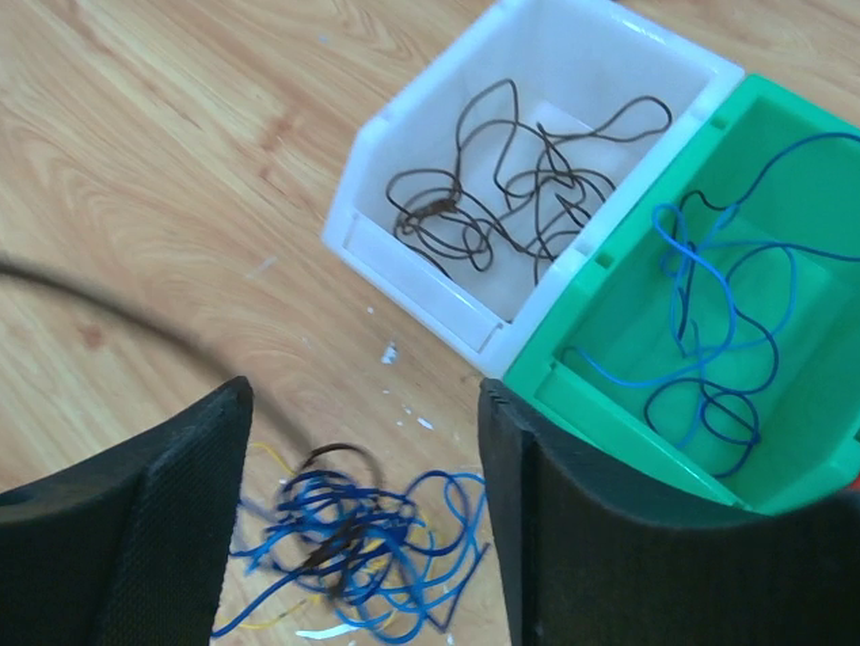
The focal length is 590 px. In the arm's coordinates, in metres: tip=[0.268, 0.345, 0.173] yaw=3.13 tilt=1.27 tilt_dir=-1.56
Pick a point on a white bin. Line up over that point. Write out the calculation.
White bin: at (415, 261)
Spot straight below the gripper: (401, 478)
Gap right in the picture ≈ 0.011 m
Gap up in the picture ≈ 0.098 m
Picture right, in the arm's axes = (cos(yaw), sin(yaw)) = (cos(3.13), sin(3.13)) = (-1.000, 0.012)
Picture up, in the arm's axes = (-sin(yaw), cos(yaw)) = (-0.012, -1.000)
Move = gap right · picture right + gap up · picture up = 0.011 · (-1.000, 0.012) + 0.098 · (-0.012, -1.000) = (-0.012, -0.098) m
Target = tip + move = (0.268, 0.345) + (-0.012, -0.098) = (0.256, 0.247) m
Distance to move = √((-0.012)² + (-0.098)²) = 0.099 m
Lined up to begin with (within 0.02 m)? 0.099 ≥ 0.02, so no
